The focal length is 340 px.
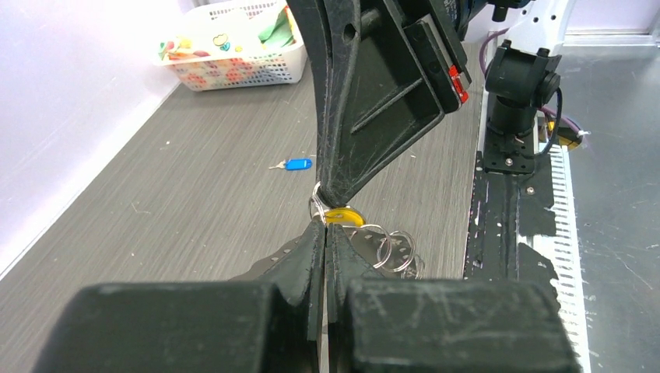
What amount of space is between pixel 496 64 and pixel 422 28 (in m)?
0.36

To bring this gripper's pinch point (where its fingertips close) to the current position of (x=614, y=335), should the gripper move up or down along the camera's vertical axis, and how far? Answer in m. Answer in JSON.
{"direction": "down", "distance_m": 0.137}

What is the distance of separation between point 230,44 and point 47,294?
0.55 m

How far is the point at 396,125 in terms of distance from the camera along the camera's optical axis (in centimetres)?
17.7

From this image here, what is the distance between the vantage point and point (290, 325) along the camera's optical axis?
4.7 centimetres

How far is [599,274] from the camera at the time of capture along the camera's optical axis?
1.281 feet

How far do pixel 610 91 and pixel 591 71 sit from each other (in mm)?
61

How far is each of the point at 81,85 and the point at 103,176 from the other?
18.6 cm

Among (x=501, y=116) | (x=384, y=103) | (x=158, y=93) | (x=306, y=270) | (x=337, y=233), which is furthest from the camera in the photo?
(x=158, y=93)

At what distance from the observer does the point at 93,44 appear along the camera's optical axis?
2.206 ft

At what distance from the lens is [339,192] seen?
157 millimetres

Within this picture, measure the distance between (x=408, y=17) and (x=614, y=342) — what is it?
1.309ft

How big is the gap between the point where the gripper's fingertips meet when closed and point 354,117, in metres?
0.06

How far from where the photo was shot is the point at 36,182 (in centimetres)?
61.4

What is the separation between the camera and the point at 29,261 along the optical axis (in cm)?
57.2

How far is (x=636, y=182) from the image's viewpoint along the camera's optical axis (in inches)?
17.93

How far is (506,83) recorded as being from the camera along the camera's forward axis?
455mm

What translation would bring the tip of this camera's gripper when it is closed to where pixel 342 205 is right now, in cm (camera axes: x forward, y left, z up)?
(1.0, -0.9, 1.0)

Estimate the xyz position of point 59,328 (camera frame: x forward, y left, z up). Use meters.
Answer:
(0.032, 0.026, -0.014)

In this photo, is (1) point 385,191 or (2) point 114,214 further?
(2) point 114,214

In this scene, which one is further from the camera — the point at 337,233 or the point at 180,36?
the point at 180,36

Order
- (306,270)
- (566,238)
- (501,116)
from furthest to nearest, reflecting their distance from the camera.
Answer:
1. (501,116)
2. (566,238)
3. (306,270)

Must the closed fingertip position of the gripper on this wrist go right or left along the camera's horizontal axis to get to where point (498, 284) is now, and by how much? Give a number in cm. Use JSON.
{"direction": "right", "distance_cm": 2.0}

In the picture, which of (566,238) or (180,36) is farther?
(180,36)

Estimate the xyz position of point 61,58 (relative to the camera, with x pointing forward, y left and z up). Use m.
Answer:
(0.624, 0.503, 0.244)

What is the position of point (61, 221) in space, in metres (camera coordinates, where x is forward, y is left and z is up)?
(0.616, 0.496, -0.061)

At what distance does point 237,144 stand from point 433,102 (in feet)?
1.77
